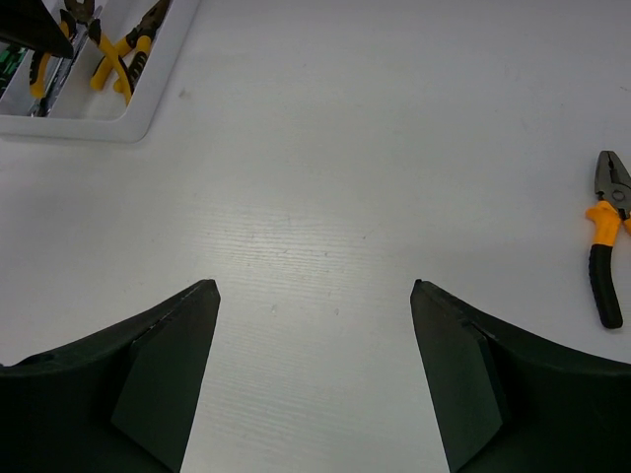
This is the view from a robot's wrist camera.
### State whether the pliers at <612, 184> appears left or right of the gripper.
right

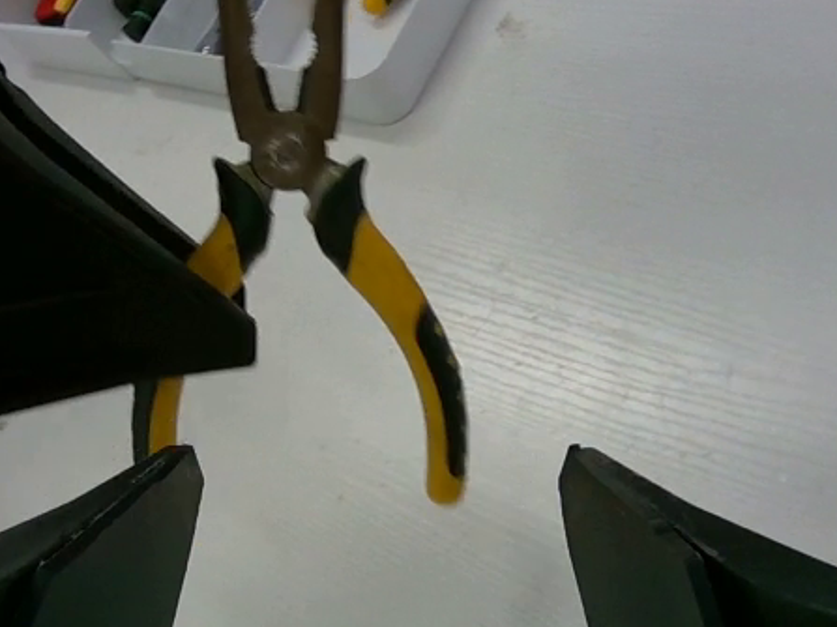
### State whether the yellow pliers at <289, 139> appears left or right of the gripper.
left

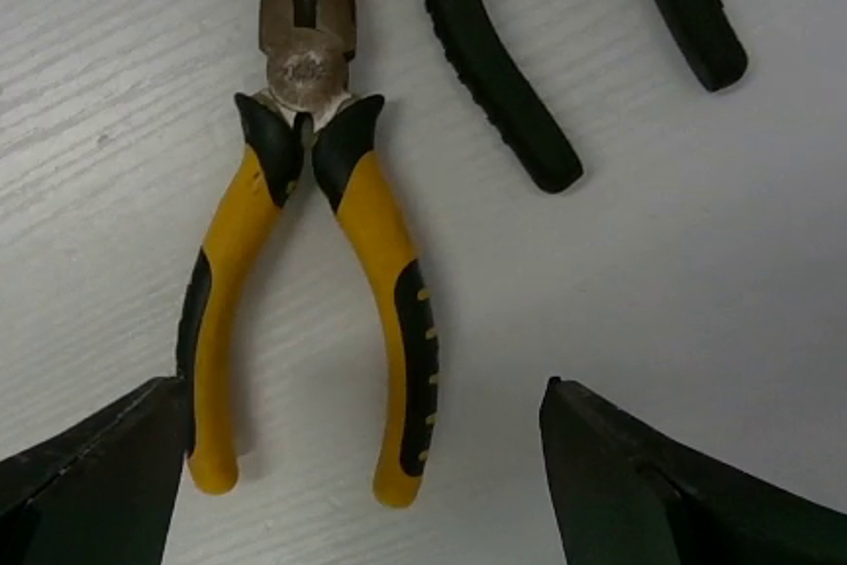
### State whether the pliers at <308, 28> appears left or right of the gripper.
left

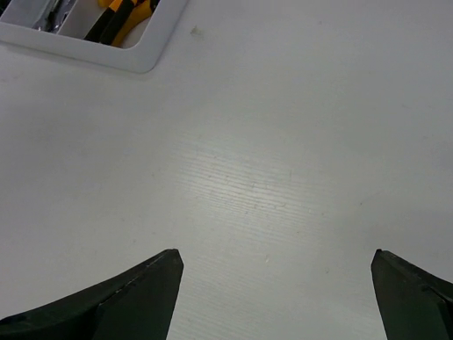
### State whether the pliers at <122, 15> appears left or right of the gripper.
left

